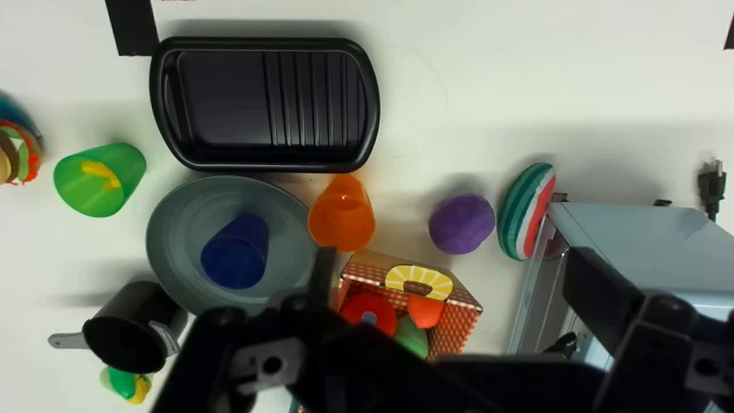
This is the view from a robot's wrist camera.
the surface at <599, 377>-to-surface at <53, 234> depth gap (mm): 506
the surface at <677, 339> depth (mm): 93
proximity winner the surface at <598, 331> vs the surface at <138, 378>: surface at <598, 331>
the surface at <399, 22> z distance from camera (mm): 454
